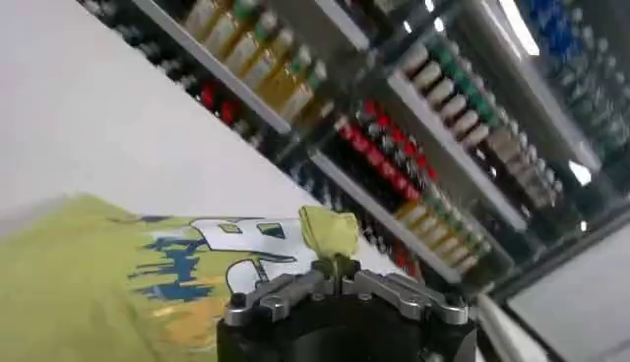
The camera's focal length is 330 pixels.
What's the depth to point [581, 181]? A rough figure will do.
1.3 m
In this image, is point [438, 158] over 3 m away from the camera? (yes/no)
no
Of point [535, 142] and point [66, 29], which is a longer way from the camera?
point [535, 142]
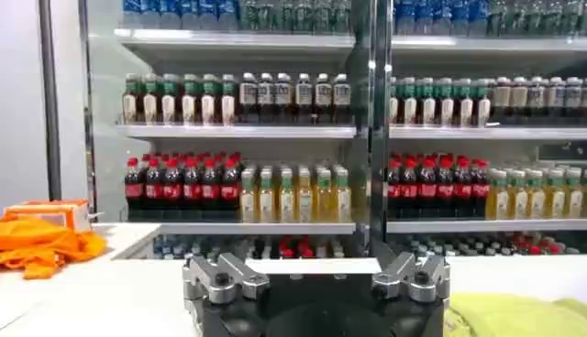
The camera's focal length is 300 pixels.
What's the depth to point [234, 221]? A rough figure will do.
1.1 m
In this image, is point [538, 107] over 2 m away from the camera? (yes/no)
no
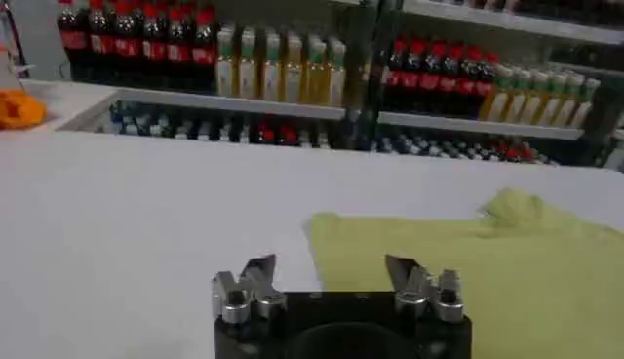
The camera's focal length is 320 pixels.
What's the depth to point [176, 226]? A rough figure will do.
0.4 m
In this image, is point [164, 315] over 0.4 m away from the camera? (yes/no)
no
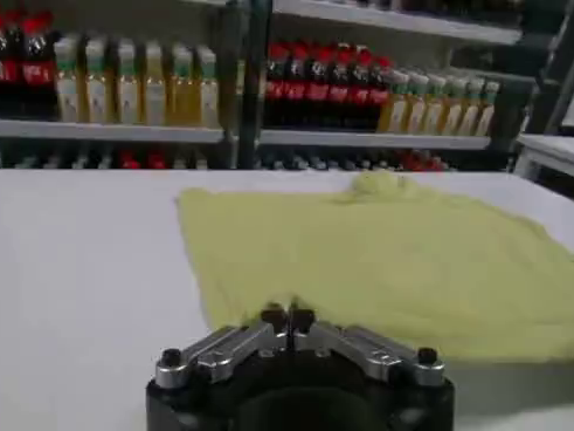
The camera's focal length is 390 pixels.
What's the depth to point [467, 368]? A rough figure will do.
0.3 m
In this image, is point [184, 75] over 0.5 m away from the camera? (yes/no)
yes
